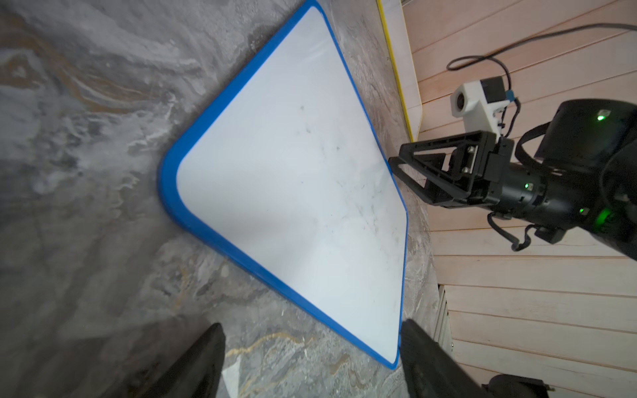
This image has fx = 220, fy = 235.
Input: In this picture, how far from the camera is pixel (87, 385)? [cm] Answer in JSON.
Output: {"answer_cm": 6.5}
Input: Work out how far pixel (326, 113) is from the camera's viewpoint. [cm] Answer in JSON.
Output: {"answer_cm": 18.6}
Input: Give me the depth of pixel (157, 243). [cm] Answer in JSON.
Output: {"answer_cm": 8.2}
